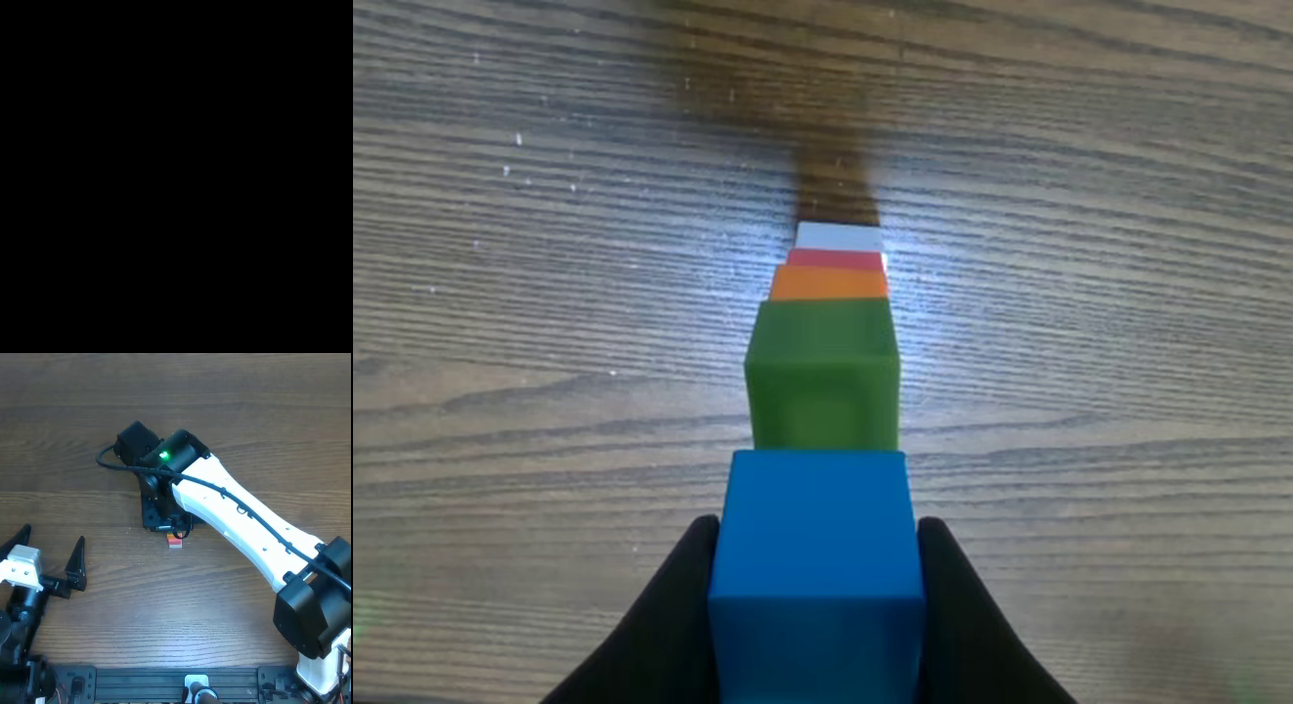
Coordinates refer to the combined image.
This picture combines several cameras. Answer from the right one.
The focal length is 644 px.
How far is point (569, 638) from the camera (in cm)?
29.0
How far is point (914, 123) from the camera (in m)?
0.186
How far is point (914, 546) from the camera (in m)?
0.082
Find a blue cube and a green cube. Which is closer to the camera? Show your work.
Blue cube: at (818, 558), depth ~ 8.1 cm
Green cube: at (820, 381), depth ~ 10.9 cm
Depths: 8.1 < 10.9
Answer: blue cube
